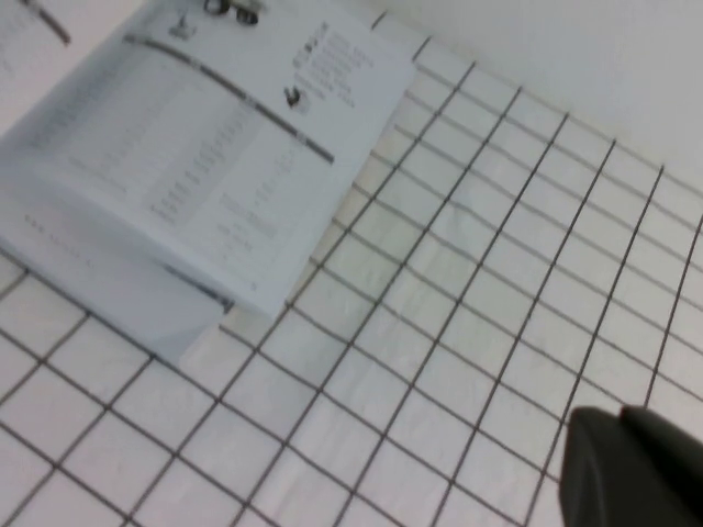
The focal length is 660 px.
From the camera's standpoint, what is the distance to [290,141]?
0.489 metres

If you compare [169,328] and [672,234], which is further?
[672,234]

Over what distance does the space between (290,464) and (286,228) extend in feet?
0.519

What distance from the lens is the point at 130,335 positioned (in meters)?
0.409

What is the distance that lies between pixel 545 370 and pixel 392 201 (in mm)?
168

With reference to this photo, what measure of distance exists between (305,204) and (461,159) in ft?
0.509

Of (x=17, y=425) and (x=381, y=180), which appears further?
(x=381, y=180)

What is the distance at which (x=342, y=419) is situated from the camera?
41.4 cm

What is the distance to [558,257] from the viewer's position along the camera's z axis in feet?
1.714

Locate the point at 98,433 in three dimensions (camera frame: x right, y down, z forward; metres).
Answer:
(-0.142, 0.088, 0.380)

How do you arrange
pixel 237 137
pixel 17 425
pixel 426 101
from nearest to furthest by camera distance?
1. pixel 17 425
2. pixel 237 137
3. pixel 426 101

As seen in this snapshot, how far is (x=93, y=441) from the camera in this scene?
377 mm

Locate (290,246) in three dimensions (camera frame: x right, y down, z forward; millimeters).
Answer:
(-40, -22, 454)

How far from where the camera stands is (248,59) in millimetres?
506

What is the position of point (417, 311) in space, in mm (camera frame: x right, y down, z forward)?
(48, 23, 467)

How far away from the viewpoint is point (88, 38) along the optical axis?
1.583 ft

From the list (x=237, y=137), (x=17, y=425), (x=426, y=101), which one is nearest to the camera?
(x=17, y=425)

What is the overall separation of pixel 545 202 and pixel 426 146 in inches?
4.25

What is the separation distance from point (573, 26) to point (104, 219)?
1.321 feet

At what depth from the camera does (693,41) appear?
51.4cm

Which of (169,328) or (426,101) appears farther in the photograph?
(426,101)

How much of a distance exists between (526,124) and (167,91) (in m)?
0.309

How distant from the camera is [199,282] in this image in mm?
427
